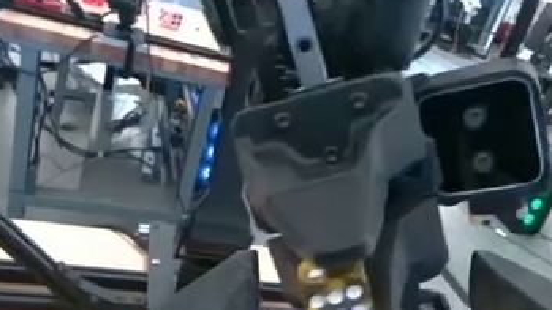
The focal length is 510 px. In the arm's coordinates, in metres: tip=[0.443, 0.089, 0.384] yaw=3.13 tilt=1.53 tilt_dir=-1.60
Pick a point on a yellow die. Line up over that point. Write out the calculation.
Yellow die: pixel (340, 296)
Where the gripper would land: (364, 293)
Error right in the image ≈ -0.004 m
Error up in the image ≈ 0.001 m
Image right, in the arm's axes = (cos(yaw), sin(yaw)) = (cos(3.13), sin(3.13)) = (-1.000, 0.012)
Image up, in the arm's axes = (-sin(yaw), cos(yaw)) = (-0.012, -1.000)
Move = error right × image right + error up × image up = -0.004 × (-1.000, 0.012) + 0.001 × (-0.012, -1.000) = (0.004, -0.001) m
New position = tip + move = (0.443, 0.089) + (0.004, -0.001) = (0.447, 0.088) m
Distance to move = √(0.004² + (-0.001)²) = 0.004 m
Already lined up (within 0.02 m)? 0.004 < 0.02, so yes
